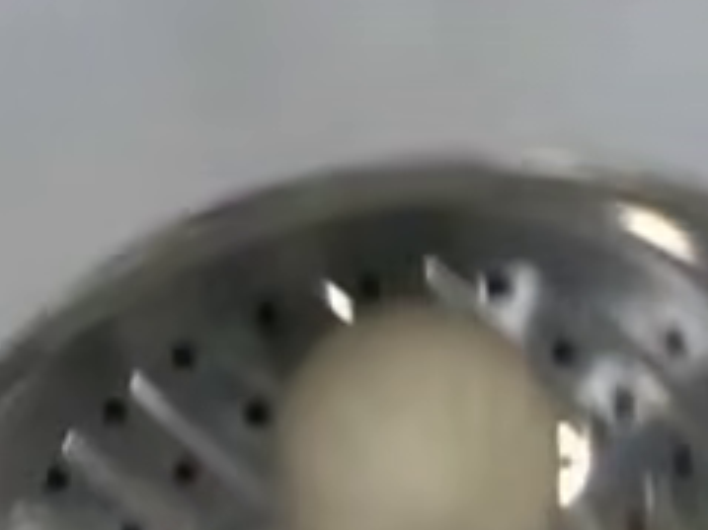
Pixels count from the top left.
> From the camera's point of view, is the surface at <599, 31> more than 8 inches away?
Yes.
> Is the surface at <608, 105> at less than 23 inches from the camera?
Yes.
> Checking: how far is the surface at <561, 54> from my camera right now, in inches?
16.5
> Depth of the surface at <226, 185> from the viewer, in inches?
15.9
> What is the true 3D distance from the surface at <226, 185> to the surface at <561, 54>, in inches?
5.9
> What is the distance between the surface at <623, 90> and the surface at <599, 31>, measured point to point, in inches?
1.1
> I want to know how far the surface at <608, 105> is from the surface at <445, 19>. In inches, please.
3.1
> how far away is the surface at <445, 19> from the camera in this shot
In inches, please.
16.3
